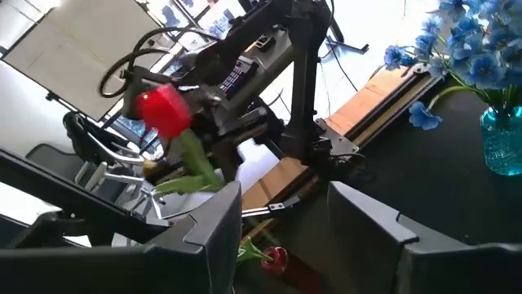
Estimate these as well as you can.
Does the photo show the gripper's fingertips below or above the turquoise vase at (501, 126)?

Below.

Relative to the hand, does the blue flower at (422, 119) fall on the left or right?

Right.

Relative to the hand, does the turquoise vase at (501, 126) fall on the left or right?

Right.

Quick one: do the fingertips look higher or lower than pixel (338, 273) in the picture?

Higher.

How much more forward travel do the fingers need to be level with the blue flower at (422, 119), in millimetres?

197 millimetres.

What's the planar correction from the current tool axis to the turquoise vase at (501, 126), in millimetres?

327 millimetres to the right, 49 millimetres down.

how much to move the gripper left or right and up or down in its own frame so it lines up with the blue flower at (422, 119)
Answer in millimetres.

168 millimetres to the right, 21 millimetres down.

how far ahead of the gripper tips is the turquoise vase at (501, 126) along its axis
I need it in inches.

10.6 inches.

